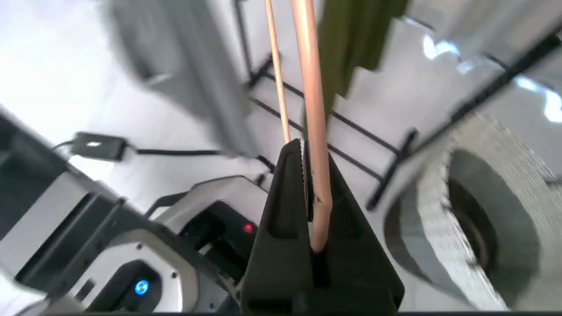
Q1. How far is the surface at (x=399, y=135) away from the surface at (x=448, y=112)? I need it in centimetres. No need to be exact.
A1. ~26 cm

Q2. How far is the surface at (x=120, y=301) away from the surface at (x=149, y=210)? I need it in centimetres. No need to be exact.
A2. ~57 cm

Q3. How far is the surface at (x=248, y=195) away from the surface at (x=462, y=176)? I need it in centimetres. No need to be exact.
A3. ~73 cm

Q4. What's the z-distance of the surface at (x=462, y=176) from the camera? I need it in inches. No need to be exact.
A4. ~38 in

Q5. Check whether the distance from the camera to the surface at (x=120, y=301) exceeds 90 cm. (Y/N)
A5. N

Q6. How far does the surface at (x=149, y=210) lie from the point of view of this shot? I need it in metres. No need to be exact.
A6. ~0.91 m

